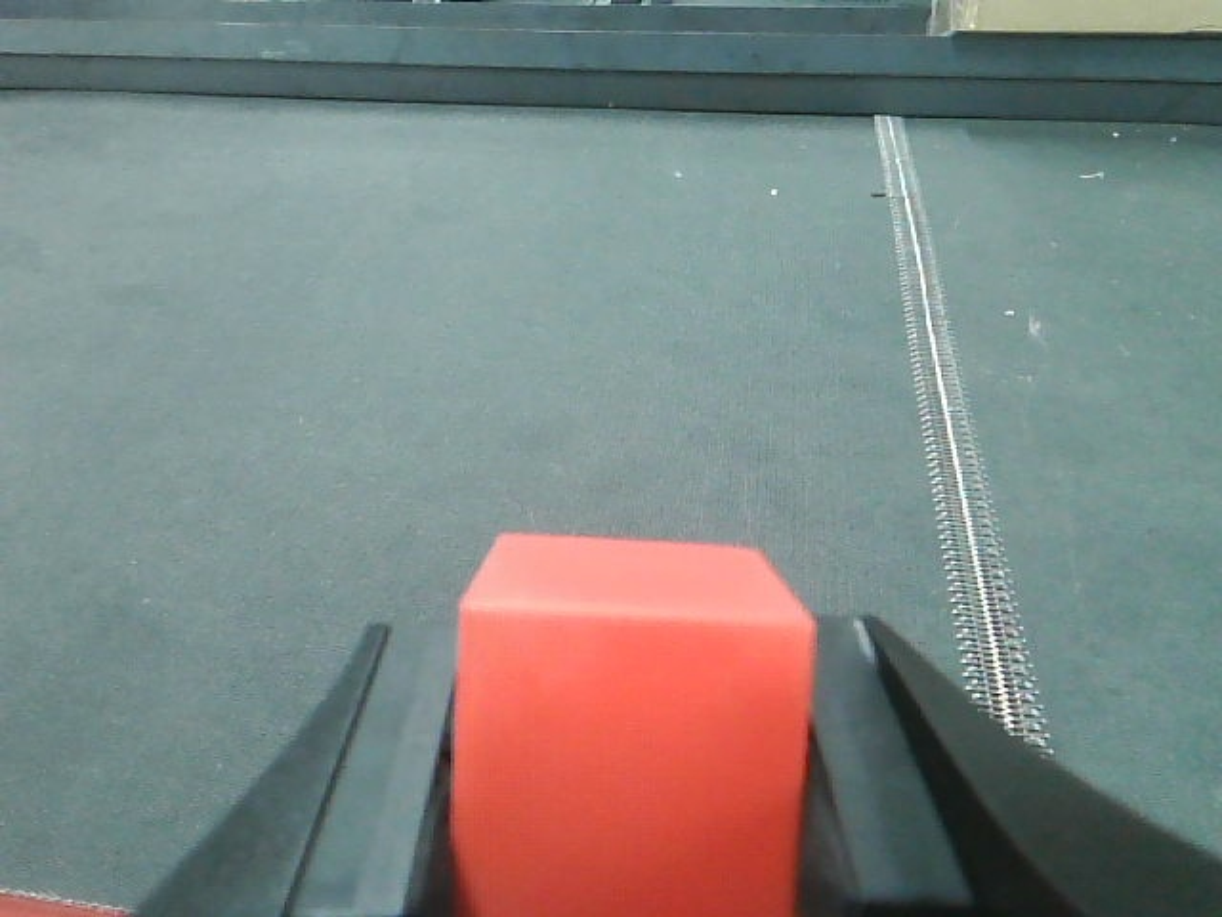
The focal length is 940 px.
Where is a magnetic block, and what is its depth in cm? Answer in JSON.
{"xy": [638, 673], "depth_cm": 8.8}
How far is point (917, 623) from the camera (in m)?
0.432
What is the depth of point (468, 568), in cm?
46.5
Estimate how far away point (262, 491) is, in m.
0.517
